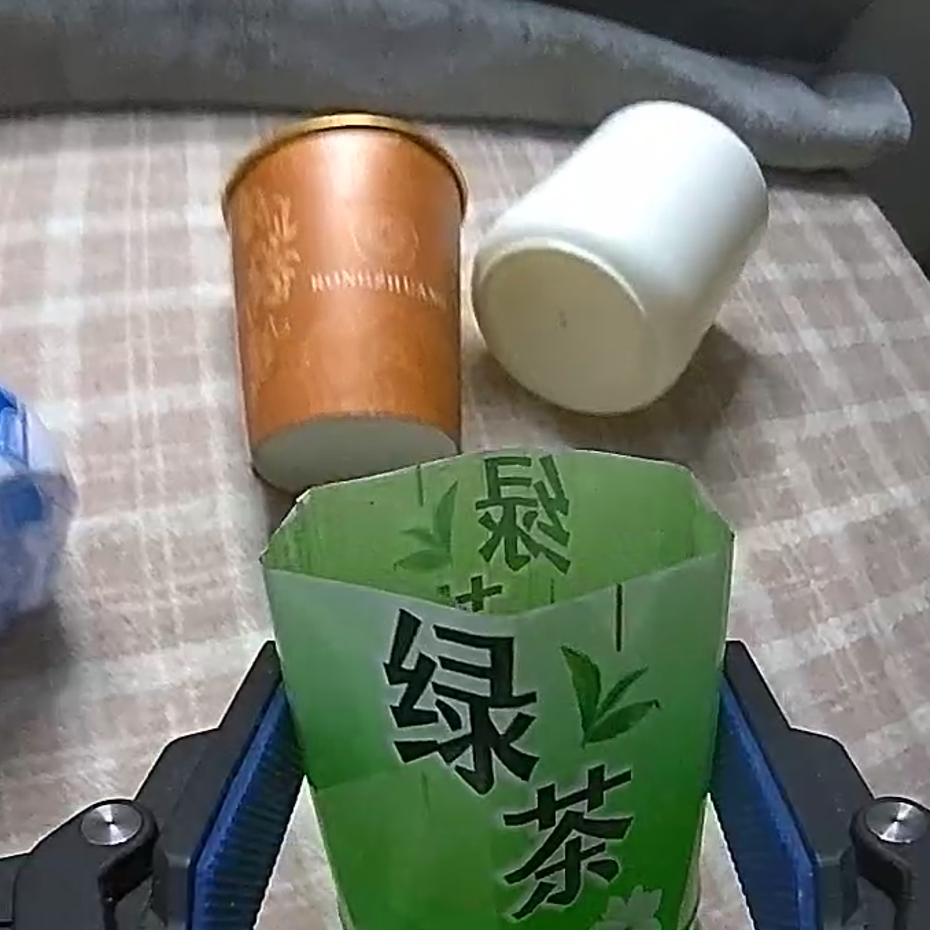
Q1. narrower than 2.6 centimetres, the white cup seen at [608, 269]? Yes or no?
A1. no

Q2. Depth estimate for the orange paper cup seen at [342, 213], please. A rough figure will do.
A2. Maybe 20 centimetres.

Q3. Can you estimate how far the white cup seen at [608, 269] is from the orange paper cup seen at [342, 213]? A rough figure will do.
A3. It's about 7 centimetres.

